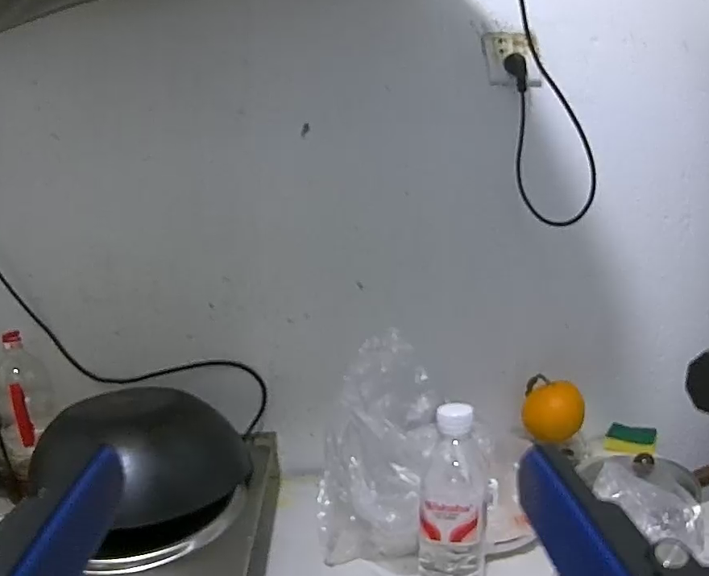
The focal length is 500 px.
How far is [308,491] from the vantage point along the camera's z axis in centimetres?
70.7

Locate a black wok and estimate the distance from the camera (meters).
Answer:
(143, 445), 0.498 meters

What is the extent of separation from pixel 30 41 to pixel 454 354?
93.0 centimetres

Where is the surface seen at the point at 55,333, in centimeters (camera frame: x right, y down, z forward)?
(-51.0, 7.3, 73.2)

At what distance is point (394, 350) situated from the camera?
1.900 ft

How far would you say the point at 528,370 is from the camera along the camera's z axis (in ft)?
2.476

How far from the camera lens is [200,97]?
0.699 metres

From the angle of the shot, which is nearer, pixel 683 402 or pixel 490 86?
pixel 490 86

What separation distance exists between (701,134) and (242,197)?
82.8 centimetres

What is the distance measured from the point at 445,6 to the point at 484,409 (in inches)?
25.59

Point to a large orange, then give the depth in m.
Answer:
[552,410], 0.647 m

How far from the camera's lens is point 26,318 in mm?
727

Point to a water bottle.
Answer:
[451, 517]

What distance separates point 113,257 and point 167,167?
17.0cm

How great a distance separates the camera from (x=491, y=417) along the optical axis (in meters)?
0.761

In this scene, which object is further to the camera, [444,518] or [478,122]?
[478,122]

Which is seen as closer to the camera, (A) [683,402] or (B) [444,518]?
(B) [444,518]

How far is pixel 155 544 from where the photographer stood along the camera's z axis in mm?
421

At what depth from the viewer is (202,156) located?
70.9cm

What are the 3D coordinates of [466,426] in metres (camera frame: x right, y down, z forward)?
(0.097, 0.117, 0.402)
